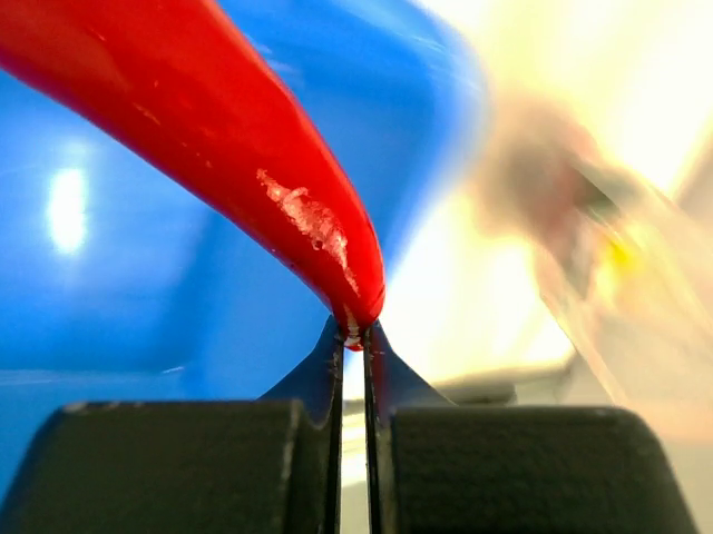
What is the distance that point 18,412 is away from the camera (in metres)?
0.248

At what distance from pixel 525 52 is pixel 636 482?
400mm

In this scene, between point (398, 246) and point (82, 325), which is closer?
point (398, 246)

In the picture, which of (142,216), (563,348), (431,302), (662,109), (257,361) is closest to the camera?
(142,216)

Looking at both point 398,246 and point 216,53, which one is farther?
point 398,246

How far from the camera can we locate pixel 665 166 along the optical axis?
0.620m

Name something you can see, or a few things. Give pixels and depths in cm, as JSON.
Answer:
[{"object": "red chili pepper", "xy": [224, 145], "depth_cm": 8.1}]

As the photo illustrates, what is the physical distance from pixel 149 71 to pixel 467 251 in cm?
41.3

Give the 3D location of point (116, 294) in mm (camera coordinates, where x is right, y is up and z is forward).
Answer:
(-153, -19, 276)

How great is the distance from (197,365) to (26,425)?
11.0 cm

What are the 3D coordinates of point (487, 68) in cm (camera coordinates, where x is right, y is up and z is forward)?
(10.5, 15.7, 34.7)

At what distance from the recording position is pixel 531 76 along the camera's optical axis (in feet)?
1.239

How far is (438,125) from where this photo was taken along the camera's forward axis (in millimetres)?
212

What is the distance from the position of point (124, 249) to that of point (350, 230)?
0.696 ft

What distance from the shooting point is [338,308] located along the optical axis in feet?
0.390

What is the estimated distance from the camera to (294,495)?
0.128ft

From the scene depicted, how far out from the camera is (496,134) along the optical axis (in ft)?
1.278

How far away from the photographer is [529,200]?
0.467 m
